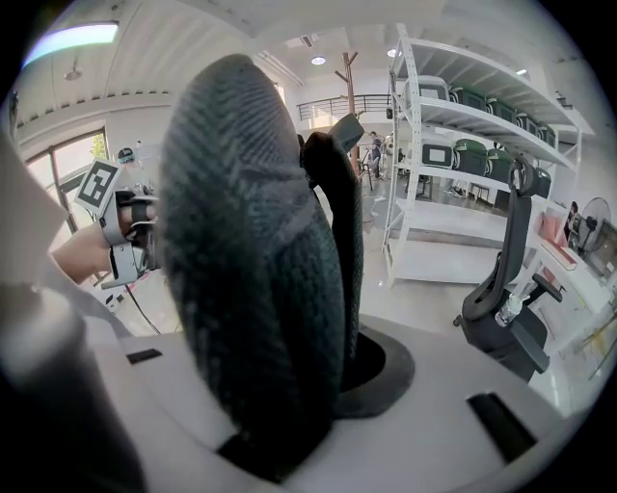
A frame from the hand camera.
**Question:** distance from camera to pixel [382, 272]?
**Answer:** about 53.7 in

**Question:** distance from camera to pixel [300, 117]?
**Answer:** about 224.7 in

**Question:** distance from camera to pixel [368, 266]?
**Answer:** about 58.3 in

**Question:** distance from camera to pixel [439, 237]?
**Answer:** about 56.4 in

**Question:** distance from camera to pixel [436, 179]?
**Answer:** about 109.5 in

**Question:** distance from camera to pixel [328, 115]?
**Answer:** about 206.8 in

